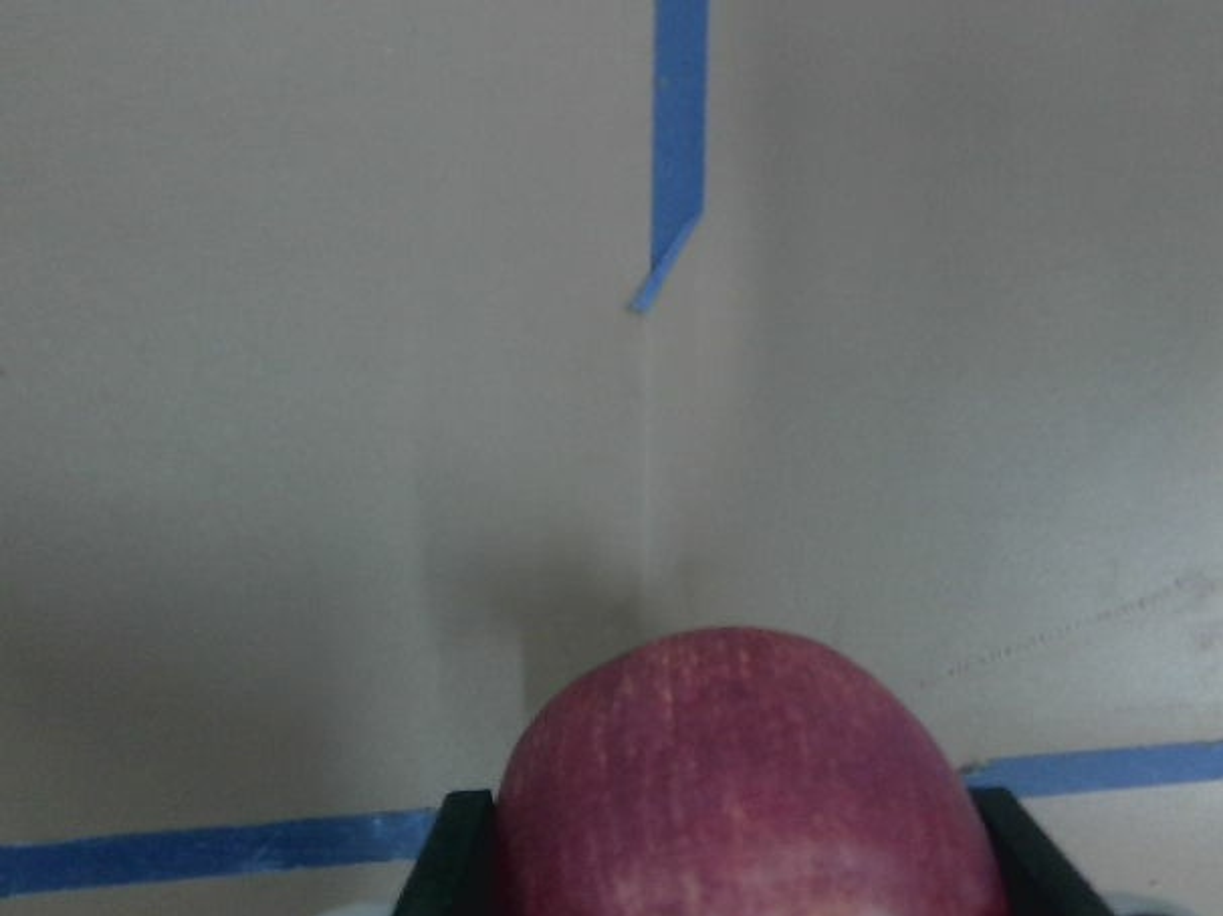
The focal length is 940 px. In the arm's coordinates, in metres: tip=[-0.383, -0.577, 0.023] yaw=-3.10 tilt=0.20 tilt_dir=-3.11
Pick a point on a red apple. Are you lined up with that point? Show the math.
Red apple: pixel (723, 802)
Spot straight below the gripper: (686, 759)
Error right in the image ~ -0.010 m, ignoring height (the point only appears right of the landing spot because of the viewpoint)
Error up in the image ~ 0.022 m, ignoring height (the point only appears below the landing spot because of the viewpoint)
Image right, in the arm's axes = (cos(yaw), sin(yaw)) = (cos(-3.10), sin(-3.10)) = (-0.999, -0.042)
Image up, in the arm's axes = (-sin(yaw), cos(yaw)) = (0.042, -0.999)
Move = error right * image right + error up * image up = -0.010 * (-0.999, -0.042) + 0.022 * (0.042, -0.999) = (0.011, -0.022) m
Target = tip + move = (-0.383, -0.577) + (0.011, -0.022) = (-0.372, -0.599) m
Distance to move = sqrt(0.011**2 + (-0.022)**2) = 0.025 m
Lined up (within 0.02 m)? 0.025 >= 0.02, so no
